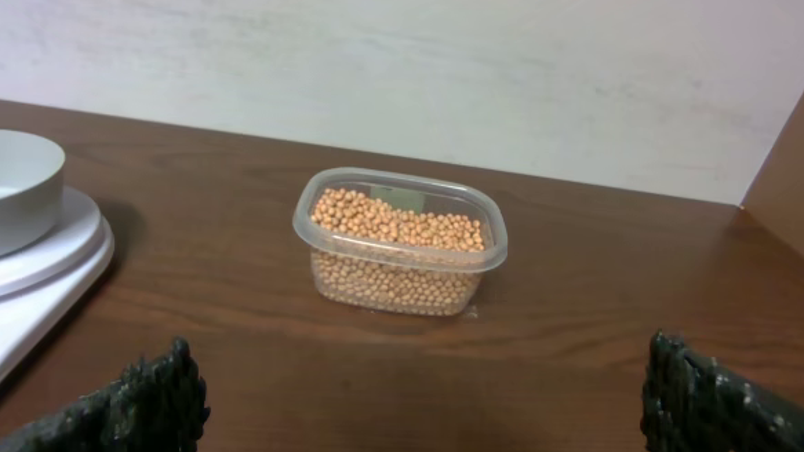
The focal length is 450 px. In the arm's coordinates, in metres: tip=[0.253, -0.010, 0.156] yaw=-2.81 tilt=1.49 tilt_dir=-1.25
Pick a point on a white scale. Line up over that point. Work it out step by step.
White scale: pixel (35, 280)
Where the gripper would land: below the image
Gap right in the image ~ -0.223 m
Gap up in the image ~ 0.156 m
Image right, in the arm's axes = (cos(yaw), sin(yaw)) = (cos(-2.81), sin(-2.81)) = (-0.946, -0.326)
Image up, in the arm's axes = (-sin(yaw), cos(yaw)) = (0.326, -0.946)
Move = gap right * image right + gap up * image up = -0.223 * (-0.946, -0.326) + 0.156 * (0.326, -0.946) = (0.262, -0.075) m
Target = tip + move = (0.253, -0.010) + (0.262, -0.075) = (0.515, -0.085) m
Distance to move = sqrt(0.262**2 + (-0.075)**2) = 0.273 m
Lined up to begin with (within 0.02 m)? 0.273 >= 0.02, so no
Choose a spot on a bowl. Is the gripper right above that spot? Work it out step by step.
Bowl: pixel (19, 156)
Where the gripper would land: below the image
Gap right in the image ~ -0.278 m
Gap up in the image ~ 0.233 m
Image right, in the arm's axes = (cos(yaw), sin(yaw)) = (cos(-2.81), sin(-2.81)) = (-0.946, -0.326)
Image up, in the arm's axes = (-sin(yaw), cos(yaw)) = (0.326, -0.946)
Move = gap right * image right + gap up * image up = -0.278 * (-0.946, -0.326) + 0.233 * (0.326, -0.946) = (0.339, -0.130) m
Target = tip + move = (0.253, -0.010) + (0.339, -0.130) = (0.592, -0.140) m
Distance to move = sqrt(0.339**2 + (-0.130)**2) = 0.363 m
Lined up (within 0.02 m)? 0.363 >= 0.02, so no
